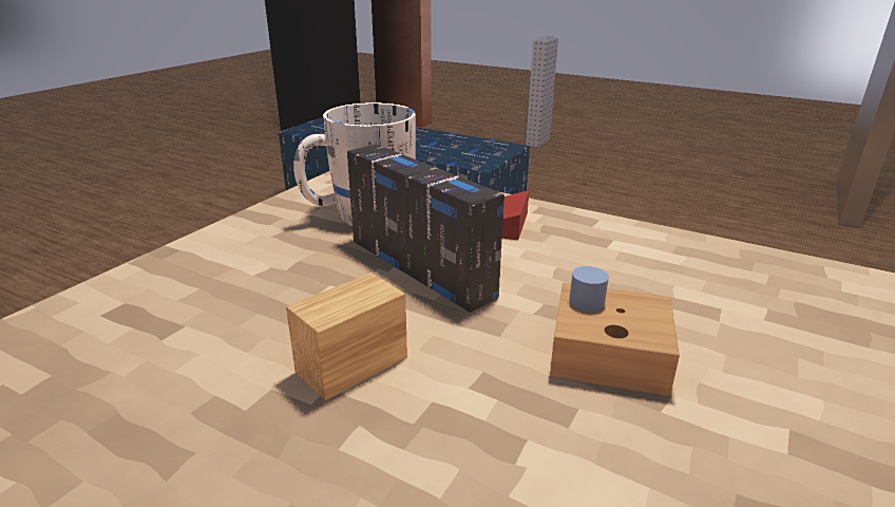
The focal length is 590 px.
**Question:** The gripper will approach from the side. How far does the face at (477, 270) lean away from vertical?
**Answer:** ~0 degrees

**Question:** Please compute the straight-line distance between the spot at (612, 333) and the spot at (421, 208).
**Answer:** ~0.168m

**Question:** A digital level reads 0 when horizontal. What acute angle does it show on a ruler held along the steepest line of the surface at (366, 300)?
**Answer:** ~0 degrees

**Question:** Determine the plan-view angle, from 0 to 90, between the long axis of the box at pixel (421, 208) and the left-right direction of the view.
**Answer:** ~49 degrees

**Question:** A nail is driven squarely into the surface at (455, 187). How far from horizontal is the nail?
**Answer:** ~90 degrees

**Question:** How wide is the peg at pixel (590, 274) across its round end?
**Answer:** ~0.024m

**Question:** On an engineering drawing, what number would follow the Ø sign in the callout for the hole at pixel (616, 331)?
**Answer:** ~0.015m

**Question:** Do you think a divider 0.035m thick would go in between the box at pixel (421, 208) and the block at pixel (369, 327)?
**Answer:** yes

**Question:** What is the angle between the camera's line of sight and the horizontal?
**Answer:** ~27 degrees

